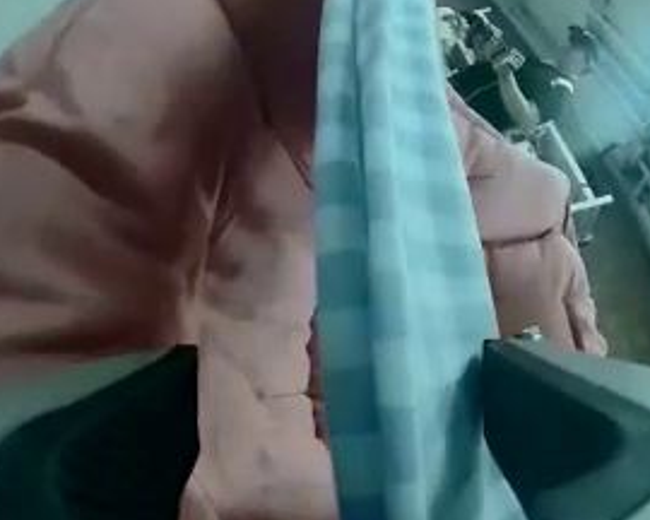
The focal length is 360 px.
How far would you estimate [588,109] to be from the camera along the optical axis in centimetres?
307.6

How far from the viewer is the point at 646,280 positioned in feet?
8.293

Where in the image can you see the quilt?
(116, 169)

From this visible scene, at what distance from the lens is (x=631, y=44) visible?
2277mm

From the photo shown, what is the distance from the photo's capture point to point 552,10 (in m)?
3.346

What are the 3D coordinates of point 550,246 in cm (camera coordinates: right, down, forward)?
(37.4, -0.8, 55.7)

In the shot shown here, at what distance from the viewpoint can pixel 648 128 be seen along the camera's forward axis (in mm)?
2317

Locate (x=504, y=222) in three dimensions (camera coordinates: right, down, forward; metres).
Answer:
(0.284, -0.051, 0.543)

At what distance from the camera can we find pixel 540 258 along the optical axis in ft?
1.803

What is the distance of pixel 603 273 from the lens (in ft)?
8.864

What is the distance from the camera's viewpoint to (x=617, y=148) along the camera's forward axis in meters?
2.725
